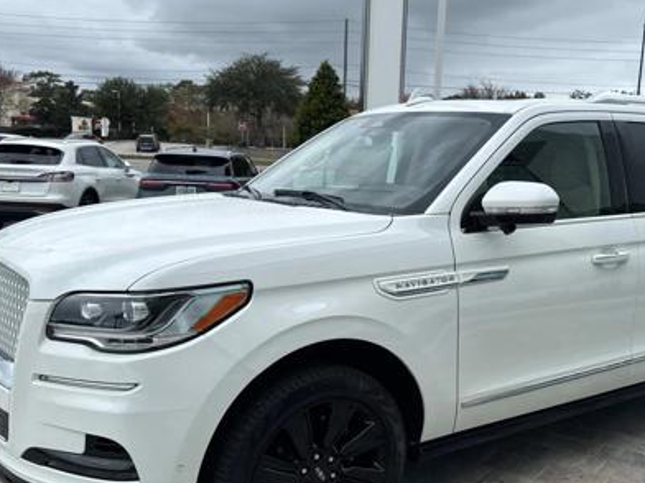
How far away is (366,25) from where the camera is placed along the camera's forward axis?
411 inches

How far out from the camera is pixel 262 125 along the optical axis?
74139 mm

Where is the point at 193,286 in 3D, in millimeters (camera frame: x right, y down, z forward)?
(-411, 147, 2598)

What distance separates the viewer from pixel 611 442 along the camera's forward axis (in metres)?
4.38

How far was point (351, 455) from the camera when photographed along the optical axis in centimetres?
299

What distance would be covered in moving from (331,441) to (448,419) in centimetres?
58

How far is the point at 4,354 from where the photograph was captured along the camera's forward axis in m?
2.96

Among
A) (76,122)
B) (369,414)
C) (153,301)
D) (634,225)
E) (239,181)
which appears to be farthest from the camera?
(76,122)

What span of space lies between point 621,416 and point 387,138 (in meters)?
2.44

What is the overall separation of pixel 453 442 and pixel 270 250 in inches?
48.4

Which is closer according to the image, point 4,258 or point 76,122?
point 4,258

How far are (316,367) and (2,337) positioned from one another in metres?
1.15

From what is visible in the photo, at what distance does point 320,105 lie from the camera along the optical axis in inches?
1251

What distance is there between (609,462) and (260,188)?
235 cm

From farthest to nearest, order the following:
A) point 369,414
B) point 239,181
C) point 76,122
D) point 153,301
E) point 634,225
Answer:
point 76,122
point 239,181
point 634,225
point 369,414
point 153,301

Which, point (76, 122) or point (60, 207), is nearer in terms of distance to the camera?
point (60, 207)

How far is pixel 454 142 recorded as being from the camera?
3.58 metres

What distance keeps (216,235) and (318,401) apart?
70 cm

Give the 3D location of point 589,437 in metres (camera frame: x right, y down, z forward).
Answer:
(1.56, 1.14, 4.46)

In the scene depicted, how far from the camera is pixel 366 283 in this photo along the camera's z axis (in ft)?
9.64

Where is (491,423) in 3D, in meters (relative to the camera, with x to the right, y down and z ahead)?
(0.75, 0.81, 3.44)

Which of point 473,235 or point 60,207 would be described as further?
point 60,207

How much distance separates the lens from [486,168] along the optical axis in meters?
3.37
